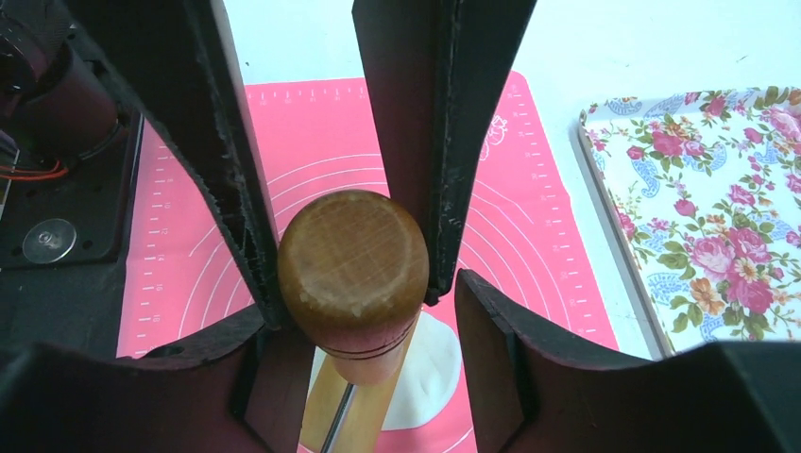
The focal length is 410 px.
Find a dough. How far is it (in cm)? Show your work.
Pixel: (432, 365)
Edge pixels: (412, 428), (446, 326)
Apparent size = √((446 - 412)² + (428 - 326)²) = 108 px
Real size ≈ 6.1 cm
Distance = focal length × real size / apparent size = 410 × 6.1 / 108 = 23.2 cm
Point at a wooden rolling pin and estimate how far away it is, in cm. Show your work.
Pixel: (351, 249)
Edge pixels: (324, 350), (378, 194)
Apparent size = √((378 - 324)² + (350 - 194)²) = 165 px
Real size ≈ 2.9 cm
Distance = focal length × real size / apparent size = 410 × 2.9 / 165 = 7.2 cm
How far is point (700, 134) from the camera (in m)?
0.33
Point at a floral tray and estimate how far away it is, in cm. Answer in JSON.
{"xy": [696, 151], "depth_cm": 32.4}
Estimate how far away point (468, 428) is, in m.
0.23
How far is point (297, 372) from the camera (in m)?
0.10
